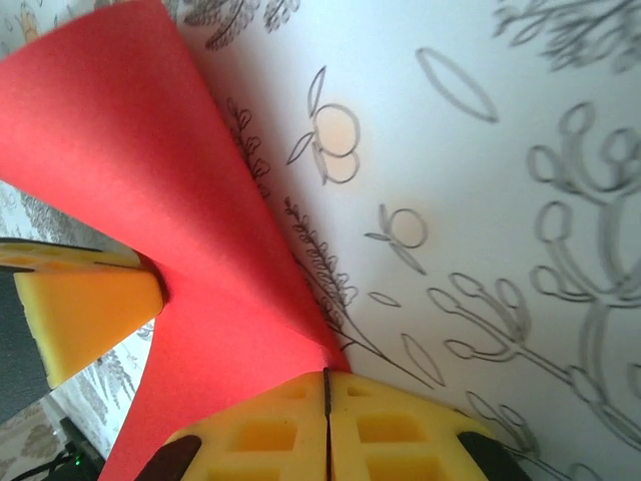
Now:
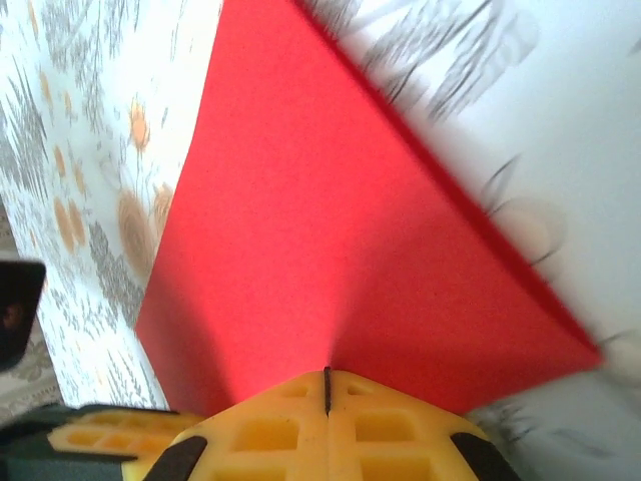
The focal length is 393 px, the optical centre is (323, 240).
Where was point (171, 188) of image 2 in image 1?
hidden
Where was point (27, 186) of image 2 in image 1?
out of view
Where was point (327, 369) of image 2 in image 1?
on the gripper
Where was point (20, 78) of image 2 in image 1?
out of view
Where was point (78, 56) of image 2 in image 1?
out of view
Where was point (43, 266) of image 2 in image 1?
out of view
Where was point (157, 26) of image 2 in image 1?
out of view
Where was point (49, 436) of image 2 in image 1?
out of view
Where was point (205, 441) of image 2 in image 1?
on the gripper
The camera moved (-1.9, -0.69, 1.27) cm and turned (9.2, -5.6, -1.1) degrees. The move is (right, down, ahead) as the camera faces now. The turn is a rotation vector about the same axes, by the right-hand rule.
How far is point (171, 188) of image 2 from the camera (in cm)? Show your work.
Match in image 1: hidden, so can't triangulate
Depth ≈ 13.4 cm
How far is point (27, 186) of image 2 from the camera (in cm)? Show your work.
Match in image 1: out of view, so can't triangulate
Depth ≈ 35.2 cm
